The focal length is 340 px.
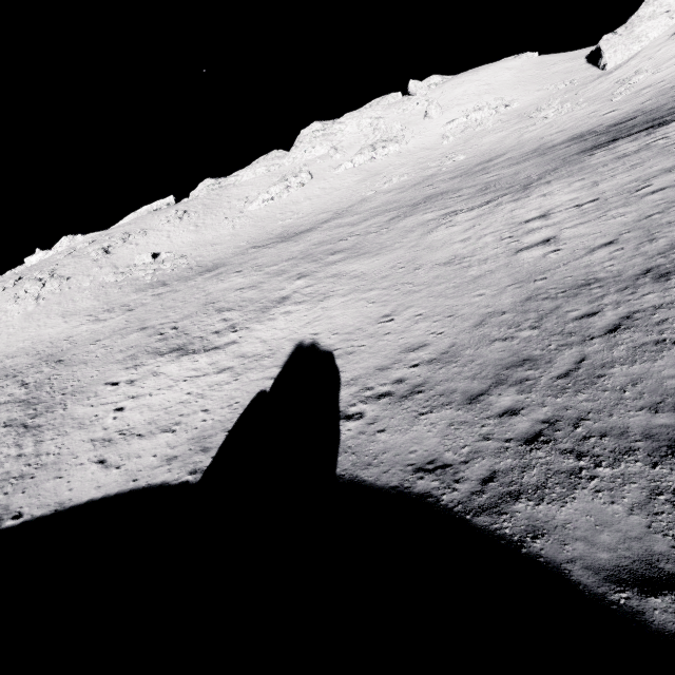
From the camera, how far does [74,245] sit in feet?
190

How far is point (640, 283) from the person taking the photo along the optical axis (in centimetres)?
988

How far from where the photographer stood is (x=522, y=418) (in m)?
8.06

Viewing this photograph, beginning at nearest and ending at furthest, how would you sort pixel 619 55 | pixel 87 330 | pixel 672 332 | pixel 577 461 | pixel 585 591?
pixel 585 591, pixel 577 461, pixel 672 332, pixel 87 330, pixel 619 55

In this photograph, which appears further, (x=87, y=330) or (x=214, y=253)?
(x=214, y=253)

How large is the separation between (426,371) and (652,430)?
20.0ft

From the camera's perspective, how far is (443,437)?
878 centimetres

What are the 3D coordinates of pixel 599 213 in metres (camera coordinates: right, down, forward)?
(11.31, -5.35, 14.57)

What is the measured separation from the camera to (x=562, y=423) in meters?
7.38

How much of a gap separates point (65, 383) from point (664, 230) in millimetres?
31723

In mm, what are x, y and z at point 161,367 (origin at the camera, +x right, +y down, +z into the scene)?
(-10805, 1849, 20766)

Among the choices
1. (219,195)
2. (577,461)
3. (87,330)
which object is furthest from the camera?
(219,195)

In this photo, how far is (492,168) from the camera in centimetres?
3391

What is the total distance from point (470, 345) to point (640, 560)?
7457 millimetres

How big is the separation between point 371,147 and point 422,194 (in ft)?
92.3

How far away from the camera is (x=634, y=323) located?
8.74 meters

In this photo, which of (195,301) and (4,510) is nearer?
(4,510)

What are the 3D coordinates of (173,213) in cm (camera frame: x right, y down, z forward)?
(-2750, -2078, 5659)

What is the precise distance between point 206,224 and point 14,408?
39.0m

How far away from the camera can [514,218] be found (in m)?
18.6

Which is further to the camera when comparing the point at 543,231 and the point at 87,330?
the point at 87,330

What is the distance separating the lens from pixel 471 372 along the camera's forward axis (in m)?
10.4

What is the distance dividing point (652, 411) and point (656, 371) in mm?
1227
